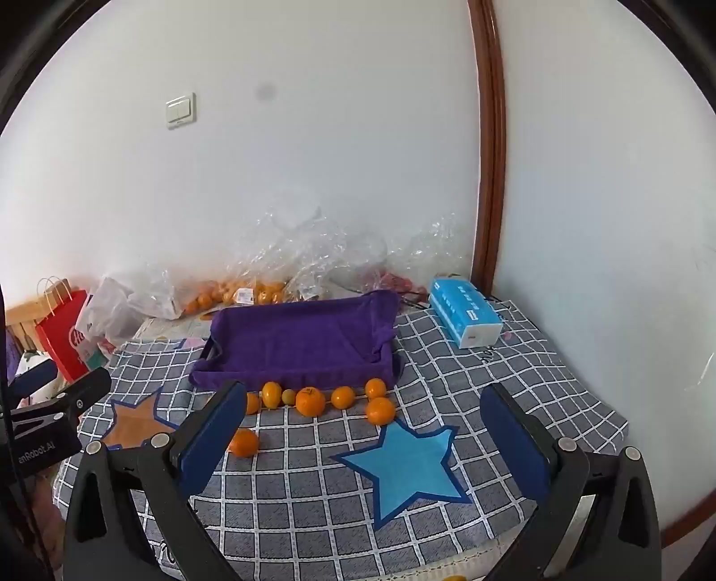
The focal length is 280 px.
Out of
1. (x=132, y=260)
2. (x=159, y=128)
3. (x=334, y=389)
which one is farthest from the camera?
(x=132, y=260)

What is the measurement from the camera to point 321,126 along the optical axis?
0.55 meters

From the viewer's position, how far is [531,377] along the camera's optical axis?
384 millimetres

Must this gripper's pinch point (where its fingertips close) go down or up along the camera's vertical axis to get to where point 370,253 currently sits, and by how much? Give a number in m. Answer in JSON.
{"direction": "up", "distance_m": 0.146}

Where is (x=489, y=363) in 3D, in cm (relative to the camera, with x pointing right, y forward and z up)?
(21.6, 42.7, -10.1)

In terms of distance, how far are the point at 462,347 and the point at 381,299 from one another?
0.20 m

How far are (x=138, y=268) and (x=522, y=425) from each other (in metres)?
0.93

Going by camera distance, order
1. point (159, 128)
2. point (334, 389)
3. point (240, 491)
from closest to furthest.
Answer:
1. point (240, 491)
2. point (334, 389)
3. point (159, 128)

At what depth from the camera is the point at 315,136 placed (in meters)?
0.56

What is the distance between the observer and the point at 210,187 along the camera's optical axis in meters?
0.57

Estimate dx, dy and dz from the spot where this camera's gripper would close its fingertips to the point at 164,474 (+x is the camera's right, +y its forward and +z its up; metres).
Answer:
(-0.055, -0.080, -0.010)

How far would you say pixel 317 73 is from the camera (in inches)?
18.63

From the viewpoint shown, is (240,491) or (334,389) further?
(334,389)

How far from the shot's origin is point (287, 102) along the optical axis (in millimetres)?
500

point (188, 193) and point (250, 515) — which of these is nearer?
point (250, 515)

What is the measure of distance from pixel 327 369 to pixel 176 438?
1.116ft

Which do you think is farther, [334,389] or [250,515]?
[334,389]

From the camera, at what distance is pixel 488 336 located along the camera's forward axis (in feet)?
1.52

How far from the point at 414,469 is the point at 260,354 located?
1.082 feet

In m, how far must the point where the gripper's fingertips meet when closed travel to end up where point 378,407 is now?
0.24

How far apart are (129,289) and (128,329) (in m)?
0.15

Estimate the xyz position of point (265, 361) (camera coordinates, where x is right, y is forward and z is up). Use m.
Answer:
(-0.172, 0.455, -0.101)

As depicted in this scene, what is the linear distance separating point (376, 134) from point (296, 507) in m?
0.73

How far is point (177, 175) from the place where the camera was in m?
0.53

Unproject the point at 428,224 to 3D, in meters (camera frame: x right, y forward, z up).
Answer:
(0.176, 0.704, 0.214)

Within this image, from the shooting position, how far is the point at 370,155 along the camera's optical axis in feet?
1.96

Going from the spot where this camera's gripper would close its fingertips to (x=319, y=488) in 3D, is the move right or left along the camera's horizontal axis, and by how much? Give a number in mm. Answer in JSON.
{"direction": "left", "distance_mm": 51}
